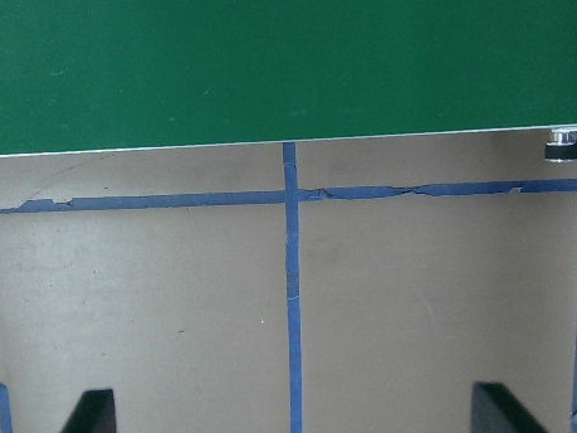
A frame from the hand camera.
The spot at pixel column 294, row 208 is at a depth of 46.7 centimetres.
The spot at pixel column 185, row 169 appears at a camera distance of 45.5 centimetres.
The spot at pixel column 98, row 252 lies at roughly 46.3 centimetres from the camera.
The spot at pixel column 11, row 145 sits 37.1 centimetres from the camera.
